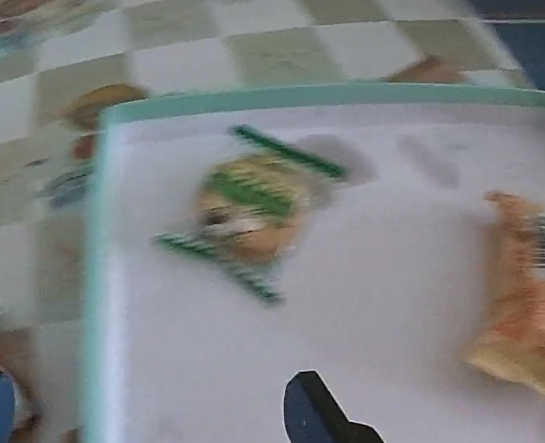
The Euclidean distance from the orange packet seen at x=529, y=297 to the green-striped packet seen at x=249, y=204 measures 138 millimeters.
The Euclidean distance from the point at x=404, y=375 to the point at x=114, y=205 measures 163 millimeters.
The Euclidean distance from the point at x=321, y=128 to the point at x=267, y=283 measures 104 millimeters.
